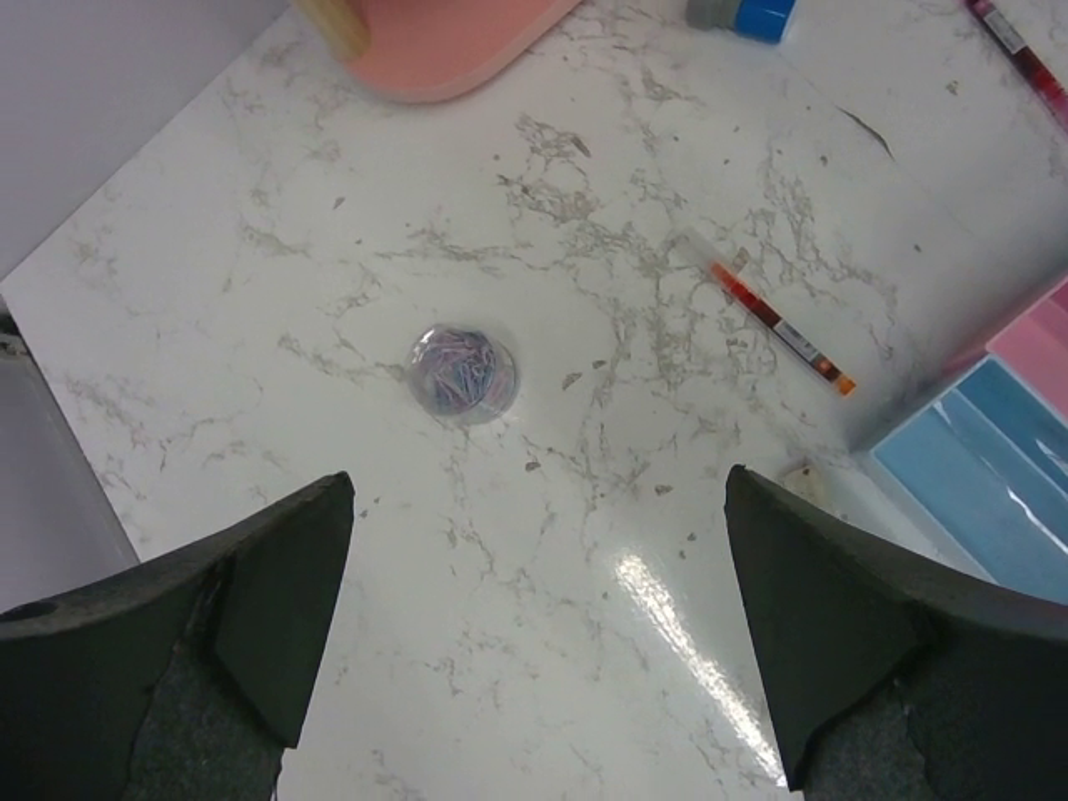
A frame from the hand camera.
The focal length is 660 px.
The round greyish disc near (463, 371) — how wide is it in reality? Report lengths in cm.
Something like 7 centimetres.
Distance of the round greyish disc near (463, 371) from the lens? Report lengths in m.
It's 0.41 metres away.
